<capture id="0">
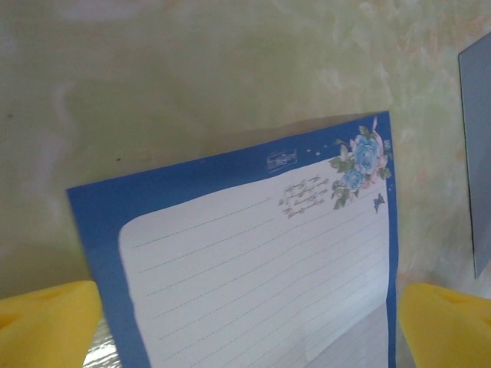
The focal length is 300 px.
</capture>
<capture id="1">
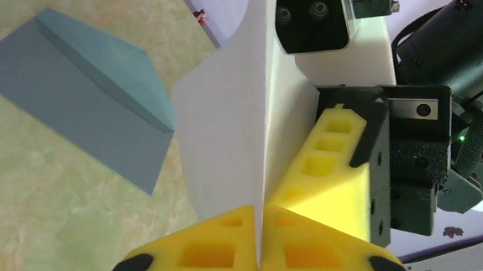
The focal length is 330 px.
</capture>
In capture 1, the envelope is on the left.
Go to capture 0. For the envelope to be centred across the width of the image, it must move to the left.
